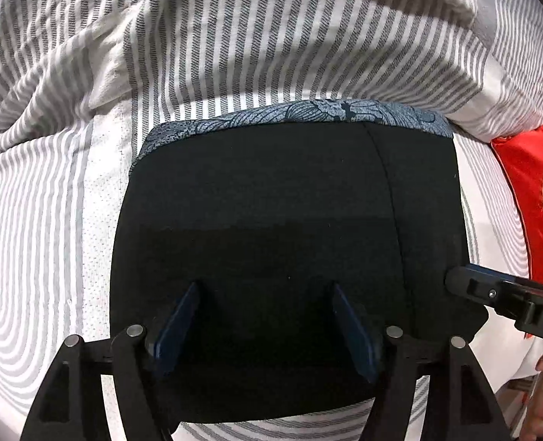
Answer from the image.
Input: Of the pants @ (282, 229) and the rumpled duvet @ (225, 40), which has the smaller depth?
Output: pants
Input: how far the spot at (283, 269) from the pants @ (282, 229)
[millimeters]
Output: 20
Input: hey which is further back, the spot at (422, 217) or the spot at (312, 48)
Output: spot at (312, 48)
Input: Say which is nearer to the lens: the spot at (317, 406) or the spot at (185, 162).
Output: spot at (317, 406)
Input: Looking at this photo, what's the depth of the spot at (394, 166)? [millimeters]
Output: 125
